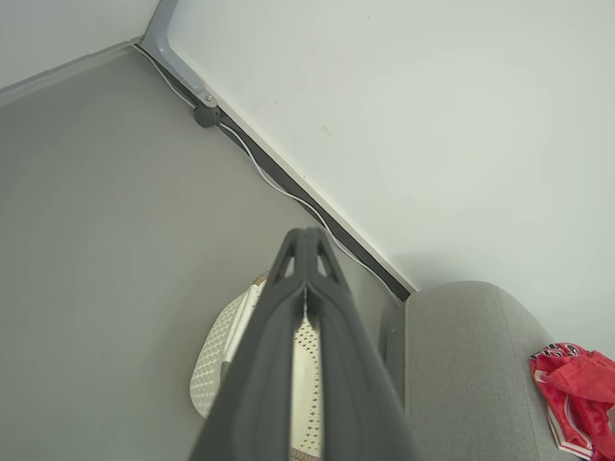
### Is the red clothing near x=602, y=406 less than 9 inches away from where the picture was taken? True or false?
false

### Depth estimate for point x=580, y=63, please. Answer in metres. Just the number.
0.470

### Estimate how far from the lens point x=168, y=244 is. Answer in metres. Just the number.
0.493

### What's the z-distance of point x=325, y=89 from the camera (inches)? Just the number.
23.0

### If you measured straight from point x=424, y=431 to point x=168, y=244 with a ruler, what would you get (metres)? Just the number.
0.518

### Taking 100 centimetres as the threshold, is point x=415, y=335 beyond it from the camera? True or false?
false

